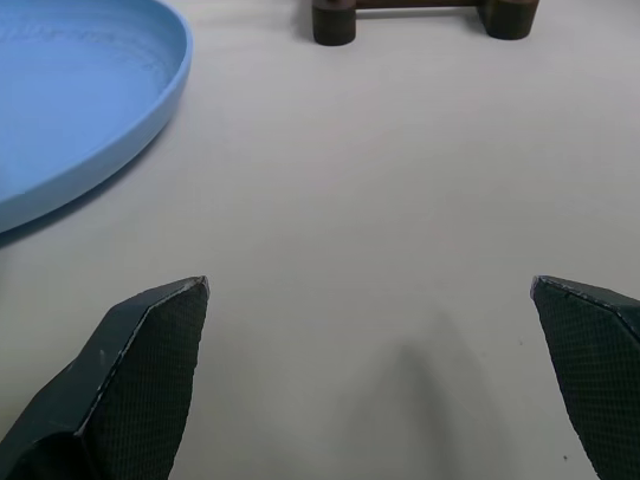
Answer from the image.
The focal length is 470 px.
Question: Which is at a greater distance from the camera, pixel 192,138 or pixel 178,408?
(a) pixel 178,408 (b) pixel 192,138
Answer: b

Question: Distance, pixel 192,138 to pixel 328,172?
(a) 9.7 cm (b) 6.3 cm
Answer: b

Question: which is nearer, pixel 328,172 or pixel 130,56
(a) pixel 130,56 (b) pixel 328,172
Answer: b

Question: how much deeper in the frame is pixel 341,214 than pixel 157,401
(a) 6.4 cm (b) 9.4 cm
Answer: b

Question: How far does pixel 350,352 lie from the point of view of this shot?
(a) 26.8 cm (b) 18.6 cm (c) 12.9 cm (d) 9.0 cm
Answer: c

